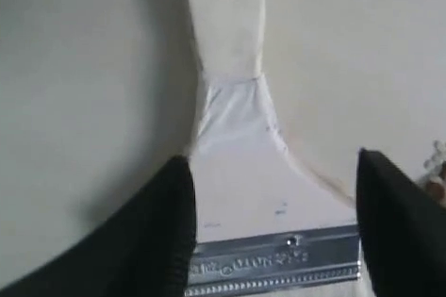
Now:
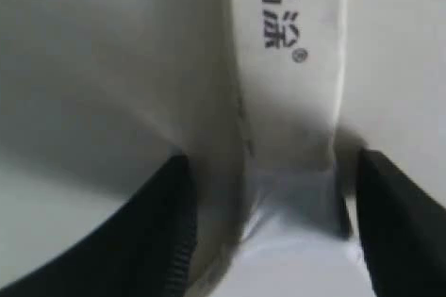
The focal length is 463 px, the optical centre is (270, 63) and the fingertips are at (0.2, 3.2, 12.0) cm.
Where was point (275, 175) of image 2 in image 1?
[219, 84]
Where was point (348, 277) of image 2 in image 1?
[277, 165]
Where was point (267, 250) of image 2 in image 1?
[217, 144]
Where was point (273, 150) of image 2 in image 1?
[217, 64]
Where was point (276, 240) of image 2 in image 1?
[223, 136]
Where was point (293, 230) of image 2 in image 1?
[235, 127]
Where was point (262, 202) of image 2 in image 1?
[211, 105]
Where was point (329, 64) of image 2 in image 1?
out of view
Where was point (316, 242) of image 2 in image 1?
[252, 137]
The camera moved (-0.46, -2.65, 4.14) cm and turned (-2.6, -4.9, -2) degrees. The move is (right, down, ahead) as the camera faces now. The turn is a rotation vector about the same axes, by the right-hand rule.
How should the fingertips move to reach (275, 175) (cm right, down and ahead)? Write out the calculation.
Match in image 1: (219, 84)
Lens distortion: small
Without the rotation = (219, 84) rotated by (2.6, 4.9, 2) degrees = (258, 62)
Disparity in y = 62 − 175 = -113 px
Pixels from centre = 62 − 63 = -1 px
Depth = (focal length × move down − pixels from centre × move ahead) ÷ disparity = (463 × (-2.65) − (-1) × 4.14) ÷ (-113) = (-1226.95 − (-4.14)) ÷ (-113) = -1222.81 ÷ (-113) = 10.8 cm
Right of the camera = (x − centre x) × depth ÷ focal length = (275 − 270) × 10.8 ÷ 463 = 0.1 cm
Down from the camera = (y − centre y) × depth ÷ focal length = (175 − 63) × 10.8 ÷ 463 = 2.6 cm
From the fingertips = (right, down, depth) − fingertips = (0.1, 2.6, 10.8) − (0.2, 3.2, 12.0) = (-0.1, -0.6, -1.2) cm
Would closing now pinch that exact spot? yes
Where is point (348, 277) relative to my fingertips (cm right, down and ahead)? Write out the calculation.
Match in image 1: (277, 165)
Lens distortion: small
Without the rotation = (277, 165) rotated by (2.6, 4.9, 2) degrees = (313, 144)
Disparity in y = 144 − 277 = -133 px
Pixels from centre = 144 − 63 = 81 px
Depth = (focal length × move down − pixels from centre × move ahead) ÷ disparity = (463 × (-2.65) − 81 × 4.14) ÷ (-133) = (-1226.95 − 335.34) ÷ (-133) = -1562.29 ÷ (-133) = 11.7 cm
Right of the camera = (x − centre x) × depth ÷ focal length = (348 − 270) × 11.7 ÷ 463 = 2.0 cm
Down from the camera = (y − centre y) × depth ÷ focal length = (277 − 63) × 11.7 ÷ 463 = 5.4 cm
From the fingertips = (right, down, depth) − fingertips = (2.0, 5.4, 11.7) − (0.2, 3.2, 12.0) = (1.8, 2.2, -0.3) cm
Would closing now pinch that exact spot? no
